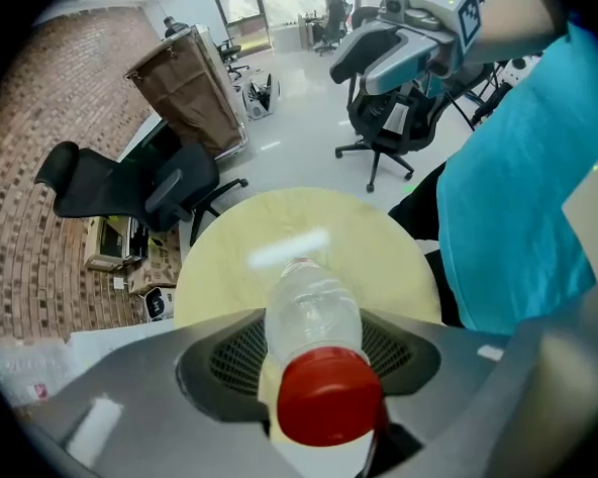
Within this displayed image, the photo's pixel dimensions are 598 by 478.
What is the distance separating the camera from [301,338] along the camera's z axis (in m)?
0.066

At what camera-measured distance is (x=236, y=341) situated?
6.0cm

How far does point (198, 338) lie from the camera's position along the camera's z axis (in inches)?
1.93

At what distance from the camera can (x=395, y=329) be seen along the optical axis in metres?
0.055

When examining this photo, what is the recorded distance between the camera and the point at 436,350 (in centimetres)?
3.4

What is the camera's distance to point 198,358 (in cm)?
4.0

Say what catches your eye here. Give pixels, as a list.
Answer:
- clear bottle (310, 316)

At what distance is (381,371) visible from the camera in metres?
0.059

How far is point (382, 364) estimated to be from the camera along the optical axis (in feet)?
0.194
